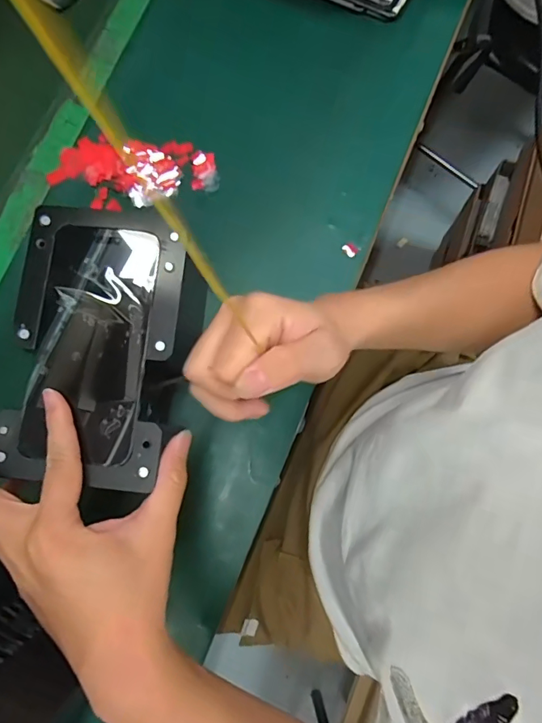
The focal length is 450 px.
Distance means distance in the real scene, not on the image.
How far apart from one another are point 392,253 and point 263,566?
0.961 meters

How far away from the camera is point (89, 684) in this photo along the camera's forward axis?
9.81 inches

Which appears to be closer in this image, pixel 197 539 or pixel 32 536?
pixel 32 536

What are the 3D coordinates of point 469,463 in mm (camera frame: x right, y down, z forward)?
(106, 55, 250)

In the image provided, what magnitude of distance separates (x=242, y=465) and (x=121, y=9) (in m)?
0.491

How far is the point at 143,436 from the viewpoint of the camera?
0.940 ft

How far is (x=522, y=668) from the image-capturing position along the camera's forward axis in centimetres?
18.3

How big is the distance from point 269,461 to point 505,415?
19.9cm

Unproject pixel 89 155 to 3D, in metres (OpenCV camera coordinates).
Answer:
(-0.179, -0.202, 0.432)

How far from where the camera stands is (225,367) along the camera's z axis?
0.826 ft

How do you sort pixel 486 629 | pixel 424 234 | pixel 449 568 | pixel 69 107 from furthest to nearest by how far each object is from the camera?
pixel 424 234
pixel 69 107
pixel 449 568
pixel 486 629

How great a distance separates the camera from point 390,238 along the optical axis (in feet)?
4.070

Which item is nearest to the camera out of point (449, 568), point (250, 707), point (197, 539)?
point (449, 568)

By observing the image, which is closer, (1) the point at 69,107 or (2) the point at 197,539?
(2) the point at 197,539

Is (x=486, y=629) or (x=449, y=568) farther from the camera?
(x=449, y=568)

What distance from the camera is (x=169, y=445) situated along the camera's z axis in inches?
11.29

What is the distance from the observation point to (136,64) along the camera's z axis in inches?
19.37

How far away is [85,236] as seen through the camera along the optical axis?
0.308 m

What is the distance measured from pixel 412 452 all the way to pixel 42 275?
0.278 metres

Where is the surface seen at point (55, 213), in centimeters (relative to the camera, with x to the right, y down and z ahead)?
(-15.4, -10.5, 31.3)

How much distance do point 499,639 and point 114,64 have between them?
56.5 cm

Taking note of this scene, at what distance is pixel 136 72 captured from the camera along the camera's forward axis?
49.8 cm

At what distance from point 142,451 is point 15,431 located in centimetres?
8.6
